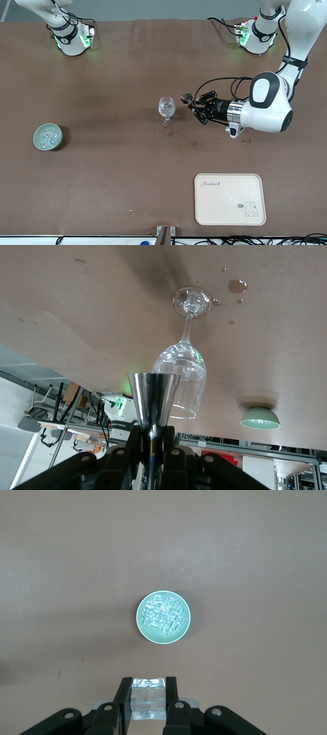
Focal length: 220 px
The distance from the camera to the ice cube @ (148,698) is 13.9 cm.
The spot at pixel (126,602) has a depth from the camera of 58.6 cm.
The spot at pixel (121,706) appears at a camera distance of 12.4 cm.
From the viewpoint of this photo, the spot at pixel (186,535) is 55.9 cm away.
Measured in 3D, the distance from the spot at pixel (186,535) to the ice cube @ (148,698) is 49.7 cm.
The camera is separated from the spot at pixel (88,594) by 58.2 cm.
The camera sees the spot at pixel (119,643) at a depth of 60.3 cm.
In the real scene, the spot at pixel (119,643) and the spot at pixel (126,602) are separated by 11.6 cm, point to point.
